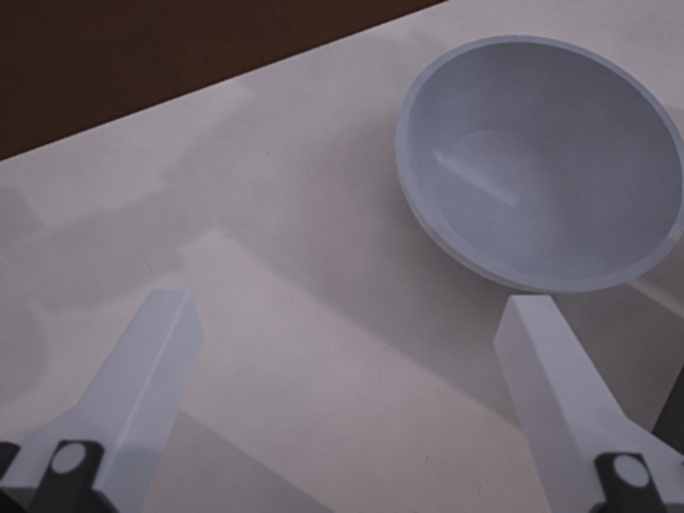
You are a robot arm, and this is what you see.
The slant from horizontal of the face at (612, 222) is 52 degrees.
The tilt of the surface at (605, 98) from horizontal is 69 degrees.
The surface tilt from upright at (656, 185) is 21 degrees.
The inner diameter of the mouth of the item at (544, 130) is 12.3 centimetres.
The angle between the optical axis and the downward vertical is 20 degrees.
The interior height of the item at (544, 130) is 3.9 centimetres.
